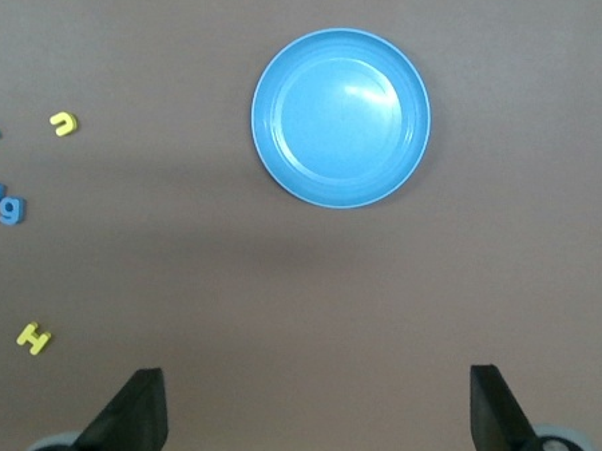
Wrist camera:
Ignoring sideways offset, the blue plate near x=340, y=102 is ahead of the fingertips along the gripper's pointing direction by 44 centimeters.
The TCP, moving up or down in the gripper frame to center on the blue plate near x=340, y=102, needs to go 10 centimeters up.
